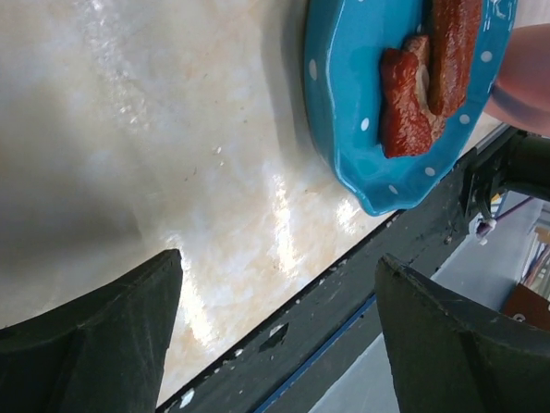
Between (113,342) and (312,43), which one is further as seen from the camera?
(312,43)

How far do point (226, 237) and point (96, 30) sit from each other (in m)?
0.099

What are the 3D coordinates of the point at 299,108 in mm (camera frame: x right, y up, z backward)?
(12, 46, -189)

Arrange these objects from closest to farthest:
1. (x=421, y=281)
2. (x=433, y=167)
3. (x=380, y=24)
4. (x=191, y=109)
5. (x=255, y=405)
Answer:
(x=421, y=281), (x=191, y=109), (x=380, y=24), (x=255, y=405), (x=433, y=167)

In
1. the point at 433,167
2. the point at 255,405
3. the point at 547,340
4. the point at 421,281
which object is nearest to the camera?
the point at 547,340

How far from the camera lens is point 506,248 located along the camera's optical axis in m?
0.637

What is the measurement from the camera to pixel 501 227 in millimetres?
551

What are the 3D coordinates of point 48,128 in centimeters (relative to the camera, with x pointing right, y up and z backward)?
(-6.6, 2.3, -11.6)

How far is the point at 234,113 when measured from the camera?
0.163 m

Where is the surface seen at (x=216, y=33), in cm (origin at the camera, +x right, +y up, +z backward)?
(-2.1, 6.2, -14.4)

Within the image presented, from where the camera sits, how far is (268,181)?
0.627 feet

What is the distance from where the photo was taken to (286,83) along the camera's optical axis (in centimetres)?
17.7

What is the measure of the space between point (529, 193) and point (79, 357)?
45.5 cm

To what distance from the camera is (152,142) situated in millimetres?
141

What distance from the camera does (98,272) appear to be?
0.470 feet

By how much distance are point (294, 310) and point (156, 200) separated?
0.429 feet

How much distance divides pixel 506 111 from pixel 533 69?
1.22 inches

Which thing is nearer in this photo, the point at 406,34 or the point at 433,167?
the point at 406,34

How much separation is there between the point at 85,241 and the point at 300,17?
123mm

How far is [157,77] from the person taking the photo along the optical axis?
13.4 cm

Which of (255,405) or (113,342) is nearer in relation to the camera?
(113,342)

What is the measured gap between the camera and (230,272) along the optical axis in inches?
7.67

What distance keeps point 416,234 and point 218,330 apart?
0.694ft
